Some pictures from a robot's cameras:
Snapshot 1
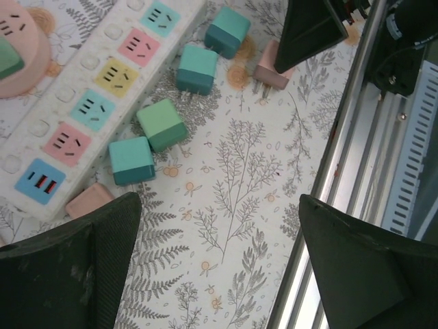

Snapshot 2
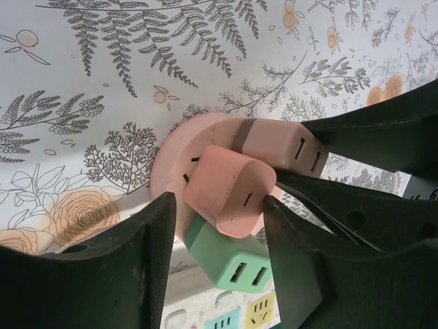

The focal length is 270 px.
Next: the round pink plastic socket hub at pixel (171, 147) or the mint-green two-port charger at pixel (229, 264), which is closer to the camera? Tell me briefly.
The mint-green two-port charger.
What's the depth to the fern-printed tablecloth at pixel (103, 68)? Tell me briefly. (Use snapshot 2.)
Close to 153 mm.
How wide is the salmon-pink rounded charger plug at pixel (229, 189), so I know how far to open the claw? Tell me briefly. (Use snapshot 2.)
Probably around 46 mm.
